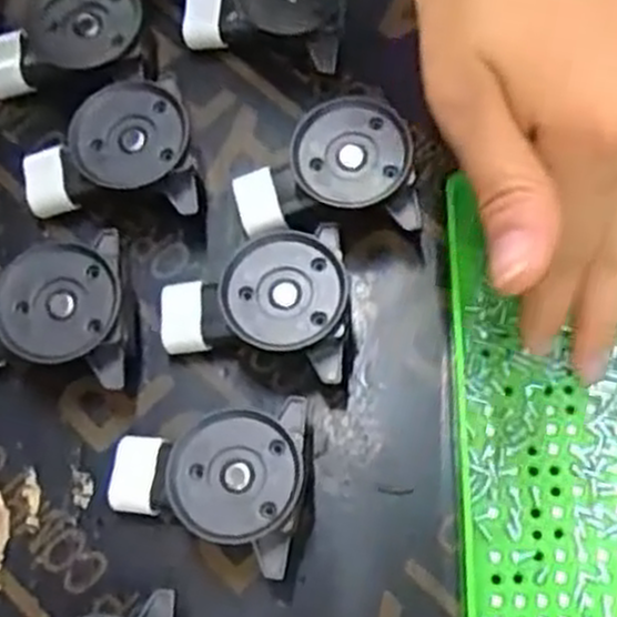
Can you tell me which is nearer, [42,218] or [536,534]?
[536,534]

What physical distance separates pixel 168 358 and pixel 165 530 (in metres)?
0.06

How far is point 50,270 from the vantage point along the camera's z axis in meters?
0.31

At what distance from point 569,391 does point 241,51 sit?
0.19 meters

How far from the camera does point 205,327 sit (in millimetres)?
315

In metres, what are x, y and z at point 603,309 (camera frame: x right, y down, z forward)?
(0.091, 0.000, 0.267)

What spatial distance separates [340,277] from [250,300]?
31 millimetres

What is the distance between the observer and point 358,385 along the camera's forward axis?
1.034 ft

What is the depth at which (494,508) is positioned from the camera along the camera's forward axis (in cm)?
28.3

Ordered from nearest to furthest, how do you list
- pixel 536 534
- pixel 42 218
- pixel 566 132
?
pixel 566 132, pixel 536 534, pixel 42 218

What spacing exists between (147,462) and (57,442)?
0.129ft

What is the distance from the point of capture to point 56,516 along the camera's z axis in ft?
1.01

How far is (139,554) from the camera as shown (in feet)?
0.99

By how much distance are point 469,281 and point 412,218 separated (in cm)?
3.3

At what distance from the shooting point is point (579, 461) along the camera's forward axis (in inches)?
11.20

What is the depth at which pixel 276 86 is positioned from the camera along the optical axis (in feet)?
1.20

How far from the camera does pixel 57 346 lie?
306 millimetres

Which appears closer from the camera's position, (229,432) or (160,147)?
(229,432)

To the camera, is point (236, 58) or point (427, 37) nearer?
point (427, 37)

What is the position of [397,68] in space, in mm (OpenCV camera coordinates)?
(38, -100, 372)

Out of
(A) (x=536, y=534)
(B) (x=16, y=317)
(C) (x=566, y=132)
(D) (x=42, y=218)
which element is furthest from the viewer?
(D) (x=42, y=218)

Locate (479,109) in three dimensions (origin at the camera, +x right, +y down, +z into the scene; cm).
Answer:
(4.5, -5.2, 22.9)

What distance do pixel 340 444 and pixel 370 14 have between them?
0.18 m
